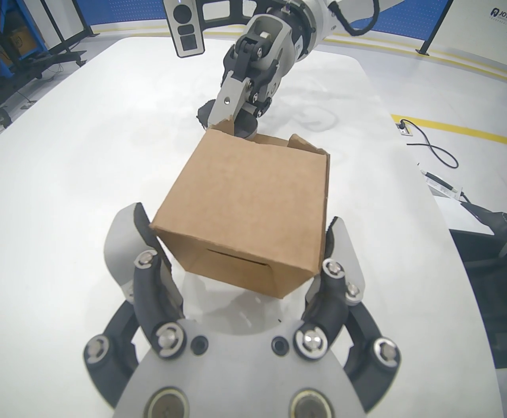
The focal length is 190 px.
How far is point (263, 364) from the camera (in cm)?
5.3
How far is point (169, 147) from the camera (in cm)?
23.7
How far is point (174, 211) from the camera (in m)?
0.092
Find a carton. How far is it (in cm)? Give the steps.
Position in the image: (253, 206)
Edge pixels: (172, 186), (324, 232)
Size in pixels = sqrt((324 - 172)^2 + (232 - 186)^2) = 159 px
Physical size ≈ 8.0 cm
Distance from the camera = focal length * physical size / size in pixels = 190 * 8.0 / 159 = 9.6 cm
